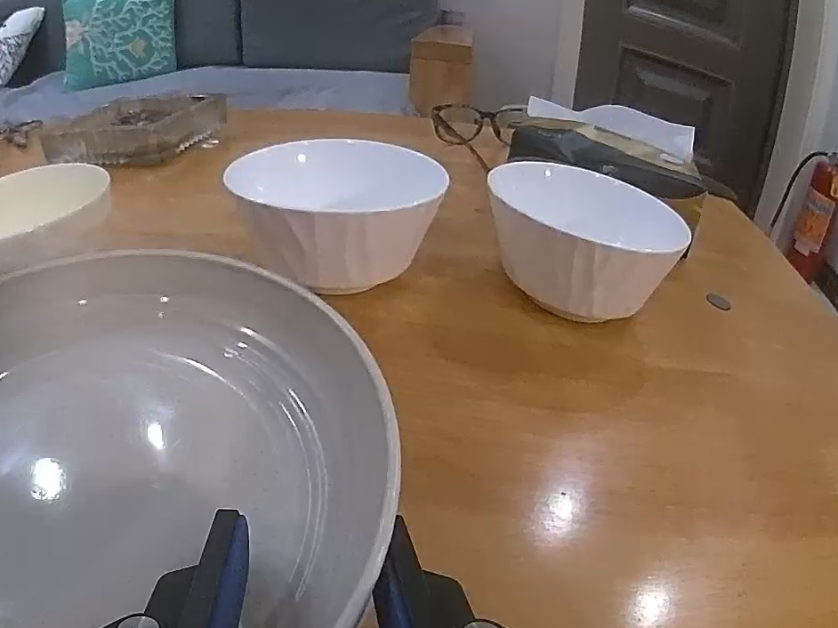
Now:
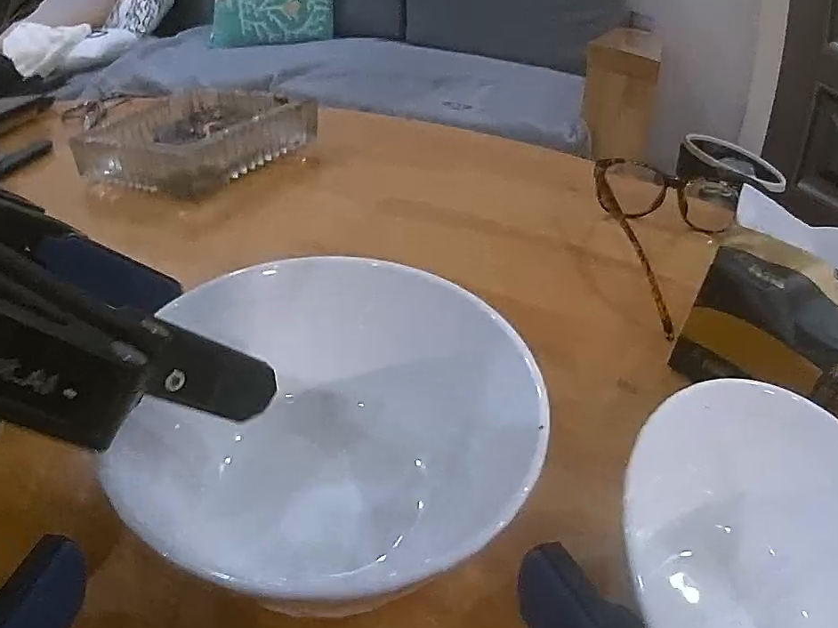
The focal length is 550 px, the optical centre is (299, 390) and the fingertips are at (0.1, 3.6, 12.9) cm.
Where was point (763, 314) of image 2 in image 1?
[551, 152]
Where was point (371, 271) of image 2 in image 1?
[333, 145]
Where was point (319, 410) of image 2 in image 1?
[329, 215]
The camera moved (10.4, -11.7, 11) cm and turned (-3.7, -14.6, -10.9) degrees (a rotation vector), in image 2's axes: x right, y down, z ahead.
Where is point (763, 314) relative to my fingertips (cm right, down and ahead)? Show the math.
Same point in image 1: (551, 152)
Lens distortion: too large to triangulate
Depth by eye ≈ 16.2 cm
Right of the camera ≈ 18.9 cm
Down from the camera ≈ -3.1 cm
Offset = (right, down, depth) - fingertips = (18.9, -3.1, 16.2) - (0.1, 3.6, 12.9) = (18.8, -6.7, 3.3) cm
Between the fingers? no
